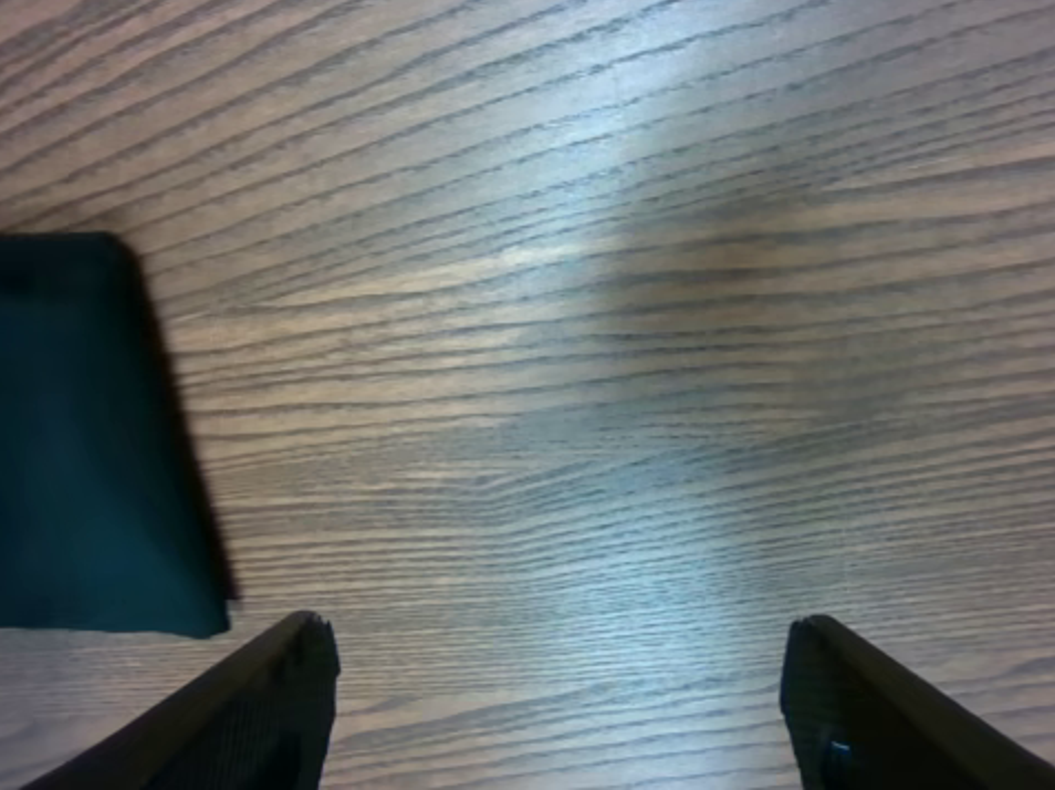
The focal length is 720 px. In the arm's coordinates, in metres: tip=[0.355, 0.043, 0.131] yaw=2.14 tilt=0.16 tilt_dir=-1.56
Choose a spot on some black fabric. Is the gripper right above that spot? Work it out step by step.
Black fabric: at (36, 525)
Where the gripper would land: (619, 350)
Offset right in the picture ≈ -0.220 m
Offset up in the picture ≈ -0.077 m
Picture right, in the arm's axes = (cos(yaw), sin(yaw)) = (cos(2.14), sin(2.14)) = (-0.539, 0.842)
Picture up, in the arm's axes = (-sin(yaw), cos(yaw)) = (-0.842, -0.539)
Move = offset right · picture right + offset up · picture up = -0.220 · (-0.539, 0.842) + (-0.077) · (-0.842, -0.539) = (0.183, -0.144) m
Target = tip + move = (0.355, 0.043) + (0.183, -0.144) = (0.538, -0.101) m
Length of the move = √(0.183² + (-0.144)²) = 0.233 m
Lined up (within 0.02 m)? 0.233 ≥ 0.02, so no
